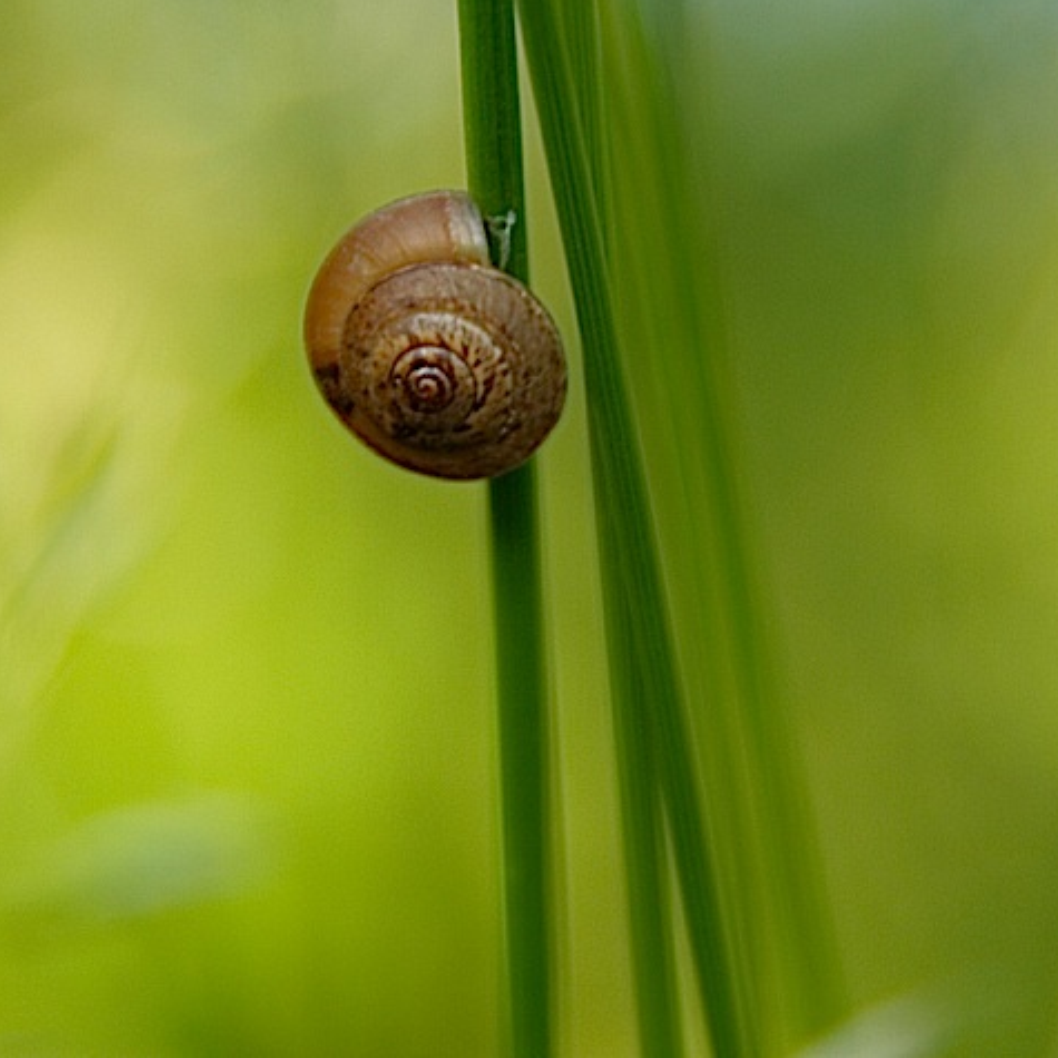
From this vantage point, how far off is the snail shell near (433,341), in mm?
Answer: 100 millimetres
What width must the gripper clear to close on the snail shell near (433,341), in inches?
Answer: 0.5 inches
